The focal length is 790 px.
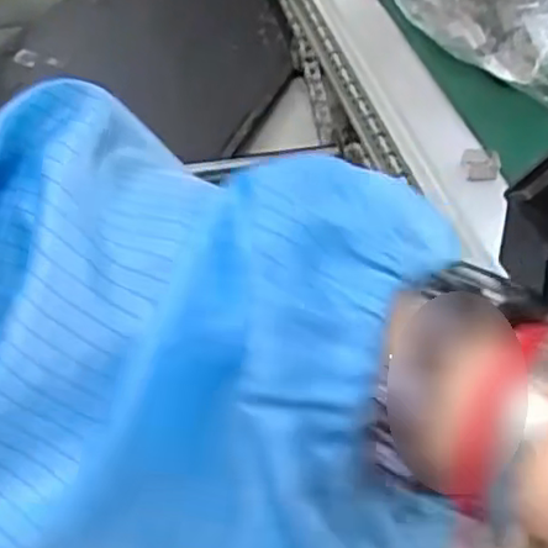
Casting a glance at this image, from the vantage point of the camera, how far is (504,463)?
0.503 ft

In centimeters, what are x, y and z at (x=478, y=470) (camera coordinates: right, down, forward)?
(4.1, 3.9, 15.8)

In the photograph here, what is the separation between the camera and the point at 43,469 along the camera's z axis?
19.5cm

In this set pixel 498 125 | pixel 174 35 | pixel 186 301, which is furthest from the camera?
pixel 174 35

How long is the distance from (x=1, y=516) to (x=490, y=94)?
0.420 m

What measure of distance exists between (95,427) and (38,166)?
0.277 ft

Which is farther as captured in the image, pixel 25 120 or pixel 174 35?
pixel 174 35

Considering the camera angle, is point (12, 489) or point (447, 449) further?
point (12, 489)

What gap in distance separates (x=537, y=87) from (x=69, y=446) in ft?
1.308

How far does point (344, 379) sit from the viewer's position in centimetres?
16.2

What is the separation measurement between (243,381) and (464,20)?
1.369 feet

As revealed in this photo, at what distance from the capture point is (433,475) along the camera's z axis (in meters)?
0.165

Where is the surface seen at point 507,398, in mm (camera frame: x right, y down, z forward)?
(46, 24, 152)

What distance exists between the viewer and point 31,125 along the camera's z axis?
0.236 meters

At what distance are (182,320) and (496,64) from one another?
373mm

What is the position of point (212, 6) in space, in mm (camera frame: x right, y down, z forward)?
(-62, -273, 792)

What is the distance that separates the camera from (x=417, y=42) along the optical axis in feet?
1.749

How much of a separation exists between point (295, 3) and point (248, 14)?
186mm

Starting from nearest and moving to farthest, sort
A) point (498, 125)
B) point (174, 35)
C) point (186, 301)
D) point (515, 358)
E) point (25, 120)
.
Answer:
point (515, 358)
point (186, 301)
point (25, 120)
point (498, 125)
point (174, 35)

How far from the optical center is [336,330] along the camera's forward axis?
0.163m

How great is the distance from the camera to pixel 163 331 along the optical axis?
18.6 centimetres

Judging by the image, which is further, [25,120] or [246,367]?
[25,120]

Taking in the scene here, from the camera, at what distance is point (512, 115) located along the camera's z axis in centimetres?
51.7
